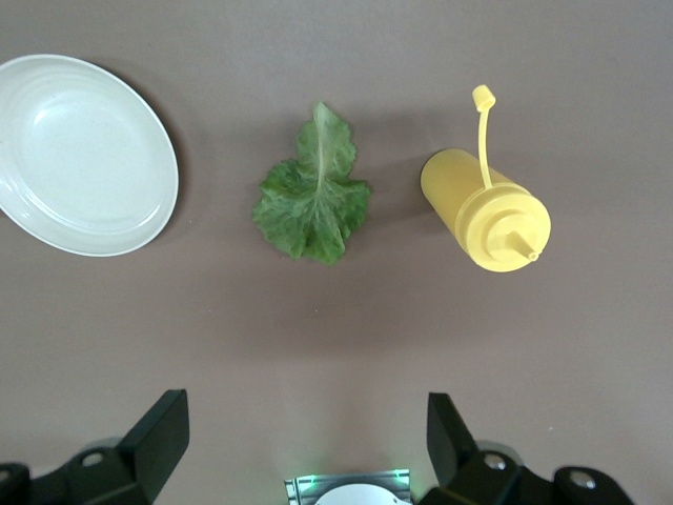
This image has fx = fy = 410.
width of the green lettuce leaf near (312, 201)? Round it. roughly 11 cm
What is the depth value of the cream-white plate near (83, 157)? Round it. Depth: 42 cm.
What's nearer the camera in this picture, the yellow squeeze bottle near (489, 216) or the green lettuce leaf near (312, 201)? Should be the yellow squeeze bottle.
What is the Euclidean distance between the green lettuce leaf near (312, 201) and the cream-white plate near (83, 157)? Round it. Approximately 24 cm.
